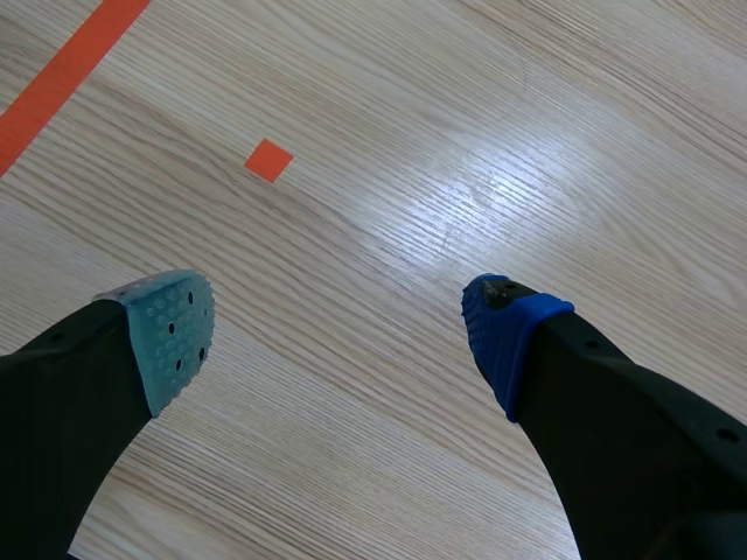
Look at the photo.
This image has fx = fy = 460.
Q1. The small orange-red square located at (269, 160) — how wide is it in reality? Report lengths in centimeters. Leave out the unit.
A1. 2.0

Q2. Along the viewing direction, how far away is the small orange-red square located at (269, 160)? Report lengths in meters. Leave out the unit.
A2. 0.256

